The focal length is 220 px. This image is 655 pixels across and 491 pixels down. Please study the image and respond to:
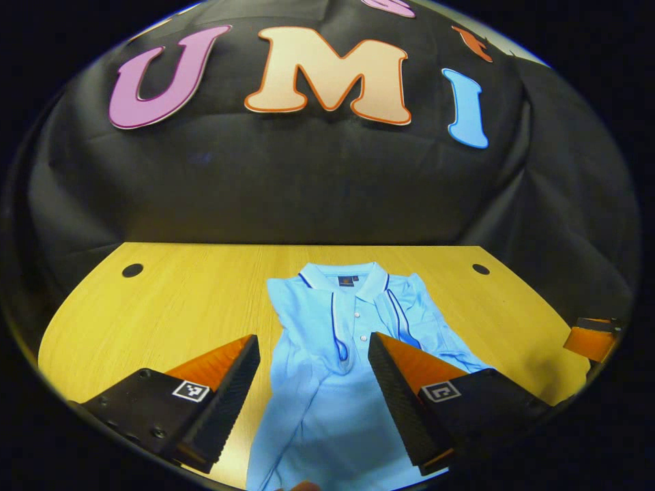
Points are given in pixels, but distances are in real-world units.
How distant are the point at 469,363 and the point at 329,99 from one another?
529mm

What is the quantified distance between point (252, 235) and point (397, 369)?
419 mm

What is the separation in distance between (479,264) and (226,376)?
1.950 ft

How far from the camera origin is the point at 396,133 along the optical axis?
375 millimetres

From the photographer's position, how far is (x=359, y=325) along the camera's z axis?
277 mm

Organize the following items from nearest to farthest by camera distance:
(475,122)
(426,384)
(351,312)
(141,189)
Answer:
(426,384) < (351,312) < (141,189) < (475,122)

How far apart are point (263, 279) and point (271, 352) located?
0.16m

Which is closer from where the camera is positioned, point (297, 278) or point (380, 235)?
point (297, 278)

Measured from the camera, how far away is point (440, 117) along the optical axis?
0.36 m

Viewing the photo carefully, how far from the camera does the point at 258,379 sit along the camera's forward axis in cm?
18.8

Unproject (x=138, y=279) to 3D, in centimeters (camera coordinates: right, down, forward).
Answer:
(-35.7, 7.3, 29.3)

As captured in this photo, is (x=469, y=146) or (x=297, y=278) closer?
(x=297, y=278)

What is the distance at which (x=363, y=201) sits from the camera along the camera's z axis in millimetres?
451

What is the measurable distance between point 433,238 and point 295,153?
0.42 meters

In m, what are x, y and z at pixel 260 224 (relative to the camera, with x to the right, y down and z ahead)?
(-0.138, -0.051, 0.438)

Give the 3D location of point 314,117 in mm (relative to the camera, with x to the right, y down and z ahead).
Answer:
(-20, -267, 336)

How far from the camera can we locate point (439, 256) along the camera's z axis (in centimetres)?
49.4

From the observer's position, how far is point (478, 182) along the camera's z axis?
47.2cm

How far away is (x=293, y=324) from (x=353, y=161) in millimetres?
346

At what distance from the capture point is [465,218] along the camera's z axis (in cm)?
52.9

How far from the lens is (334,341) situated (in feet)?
0.78

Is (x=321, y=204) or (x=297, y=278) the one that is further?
(x=321, y=204)

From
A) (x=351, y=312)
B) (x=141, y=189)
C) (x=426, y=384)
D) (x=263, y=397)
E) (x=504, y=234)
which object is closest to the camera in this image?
(x=426, y=384)
